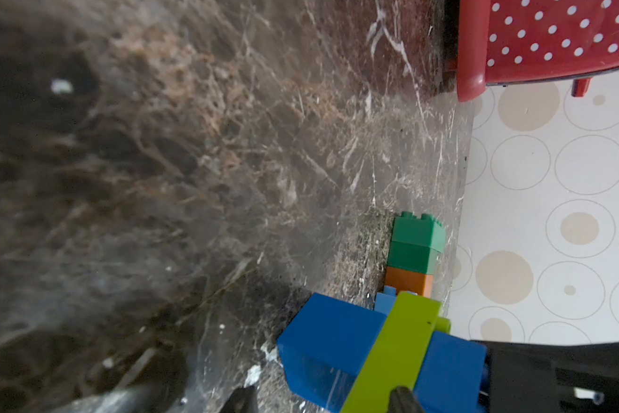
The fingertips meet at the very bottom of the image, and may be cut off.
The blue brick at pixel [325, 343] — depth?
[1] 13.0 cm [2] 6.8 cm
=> [1]
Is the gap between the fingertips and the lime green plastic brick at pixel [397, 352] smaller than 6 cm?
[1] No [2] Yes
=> [2]
